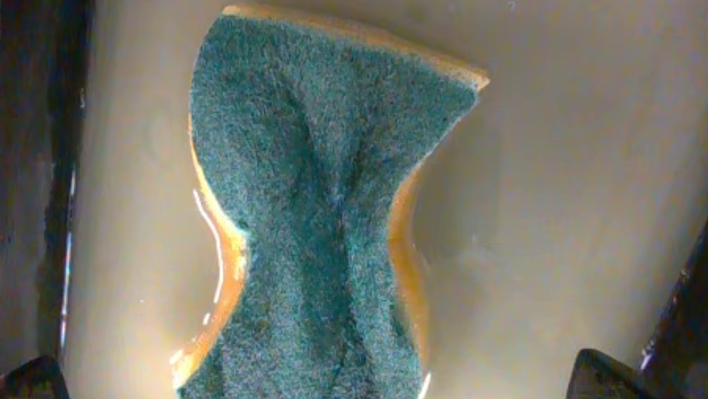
Prompt: How far off is the wet green tray at pixel 573,153 from whoever took this picture (metres)?
Response: 0.151

Prompt: Could you tell me how far apart the wet green tray at pixel 573,153 and the sponge at pixel 313,233 really are (metres)?
Response: 0.080

Prompt: Which one is less deep in the scene, the spot at pixel 525,299 or the sponge at pixel 313,233?
Response: sponge at pixel 313,233

Prompt: The spot at pixel 525,299 and the spot at pixel 176,259: distance (metres)?
Response: 0.113

Prompt: How far is the spot at pixel 529,85 from me, looking through this camera (metres)?
Response: 0.146

Prompt: How far away from the viewer does the spot at pixel 195,297 sit (metres)?
Response: 0.170

